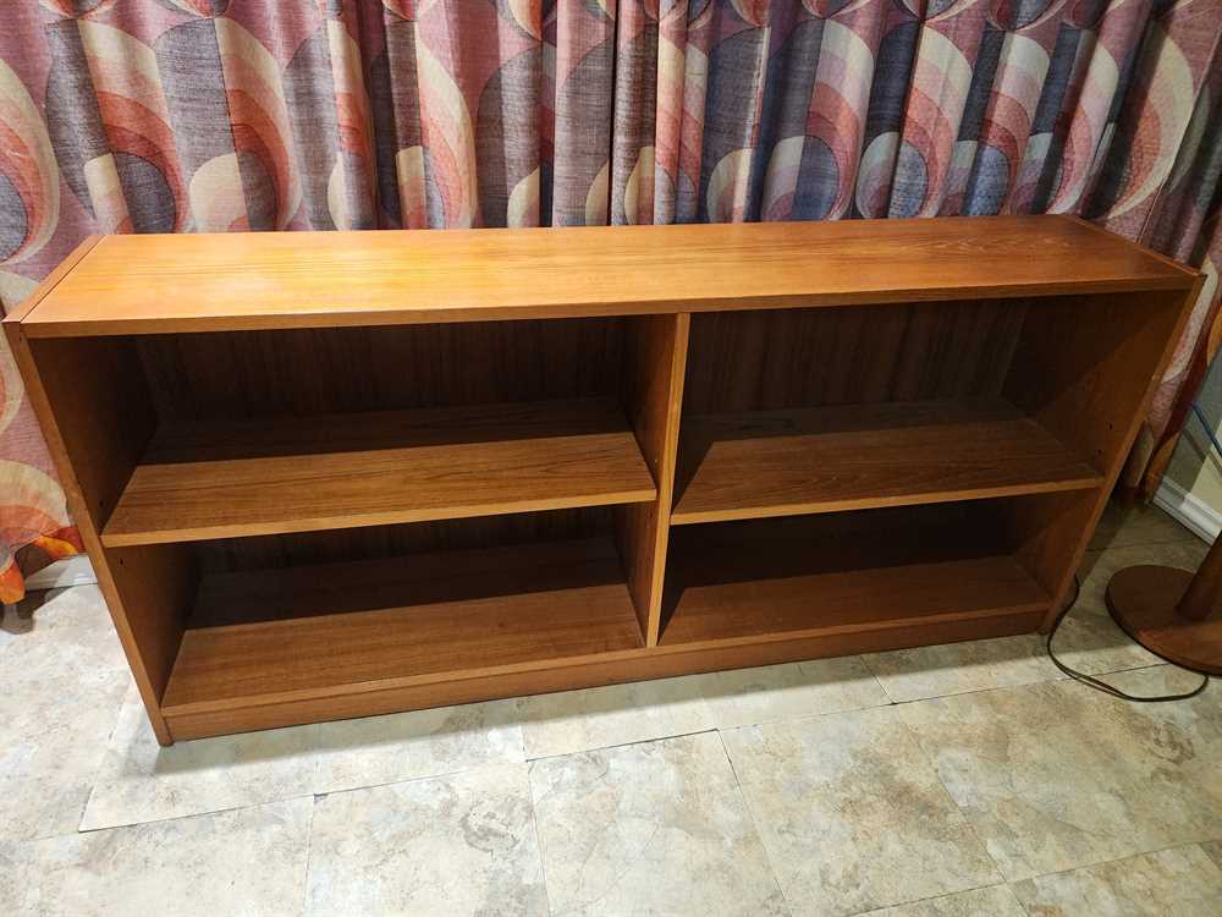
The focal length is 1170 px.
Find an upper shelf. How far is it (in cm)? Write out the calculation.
Location: (572, 268)
Opposite edges: (16, 319), (1179, 268)
Size in the image = √((1179 - 16)² + (319 - 268)²) = 1164 px
Actual size ≈ 150.9 cm
Distance from the camera = focal length × actual size / size in the image = 1170 × 150.9 / 1164 = 151.7 cm
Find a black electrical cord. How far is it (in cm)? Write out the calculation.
Location: (1097, 681)
Opposite edges: (1051, 630), (1185, 699)
Size in the image = √((1185 - 1051)² + (699 - 630)²) = 151 px
Actual size ≈ 24.2 cm
Distance from the camera = focal length × actual size / size in the image = 1170 × 24.2 / 151 = 187.5 cm
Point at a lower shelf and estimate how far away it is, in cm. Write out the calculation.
Location: (400, 622)
Opposite edges: (180, 652), (627, 593)
Size in the image = √((627 - 180)² + (652 - 593)²) = 451 px
Actual size ≈ 69.8 cm
Distance from the camera = focal length × actual size / size in the image = 1170 × 69.8 / 451 = 181.1 cm
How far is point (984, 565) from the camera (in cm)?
199.3
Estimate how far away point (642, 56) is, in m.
1.613
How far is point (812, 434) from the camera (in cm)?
183.6
